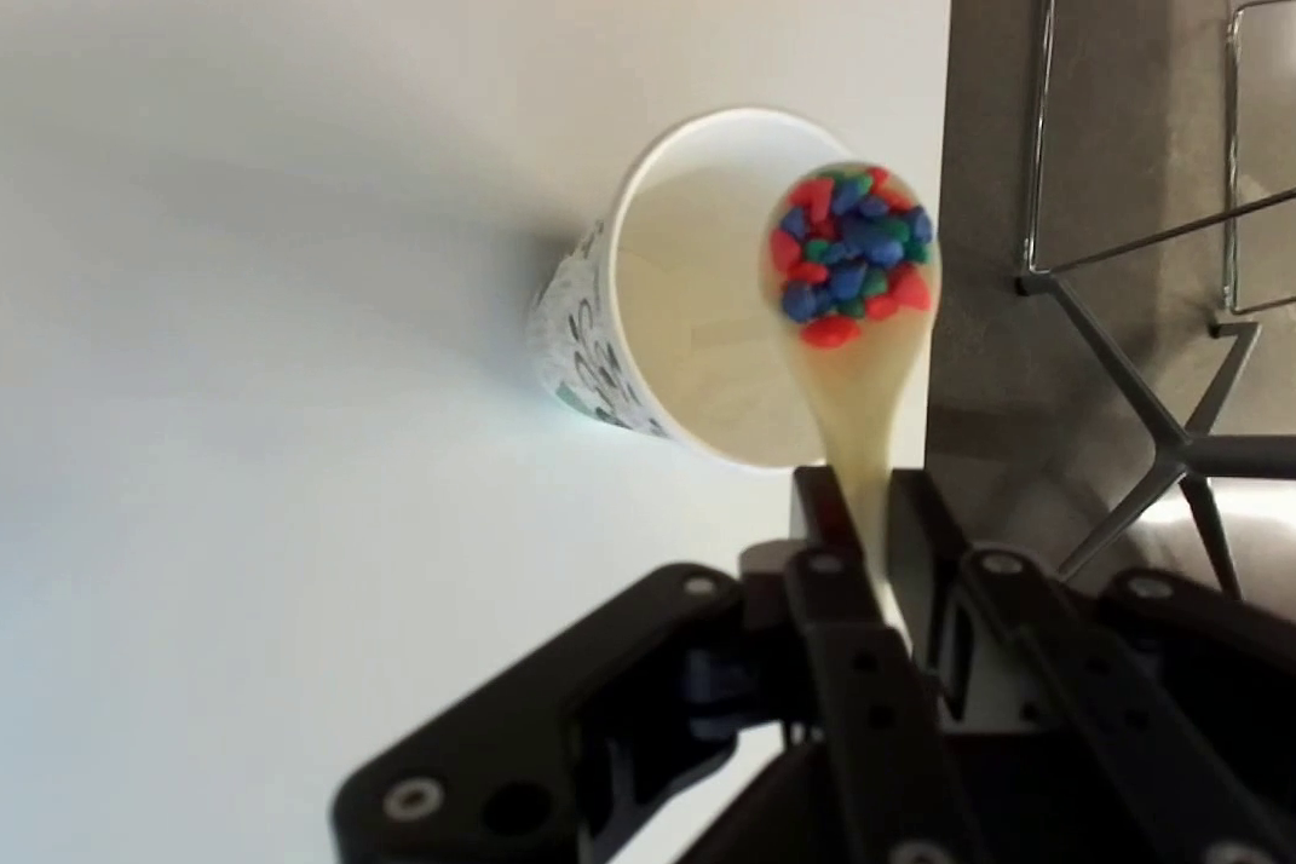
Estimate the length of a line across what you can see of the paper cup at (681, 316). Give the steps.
Physical size ≈ 7.4 cm
Opposite edges: (670, 438), (700, 118)
Size in pixels = √((700 - 670)² + (438 - 118)²) = 321 px
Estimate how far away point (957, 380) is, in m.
1.31
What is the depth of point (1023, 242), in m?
1.37
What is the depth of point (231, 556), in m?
0.27
